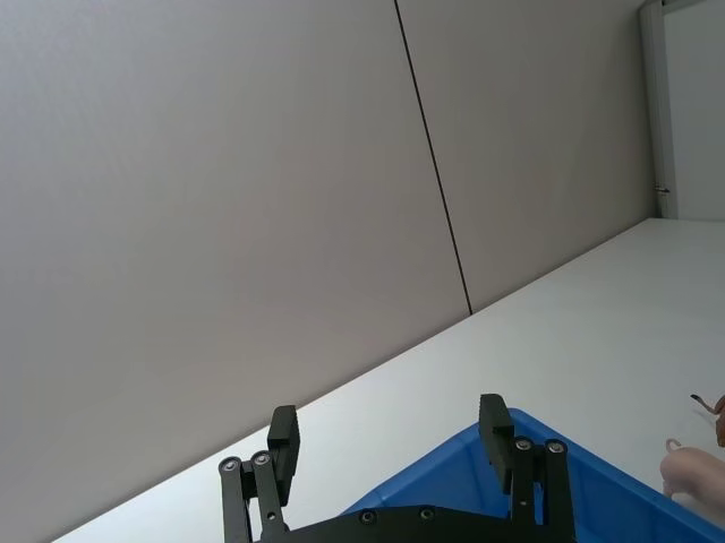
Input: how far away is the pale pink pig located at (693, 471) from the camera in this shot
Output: 11.1 inches.
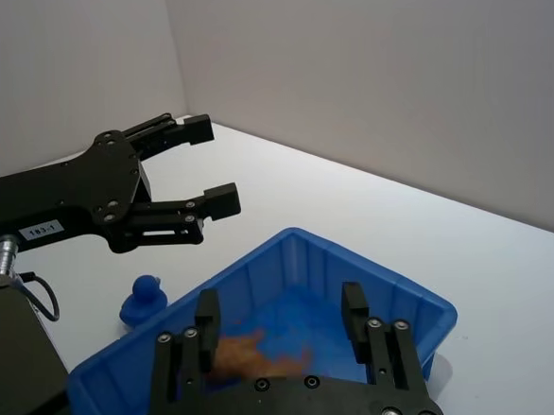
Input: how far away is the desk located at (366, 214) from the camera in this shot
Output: 20.7 inches.
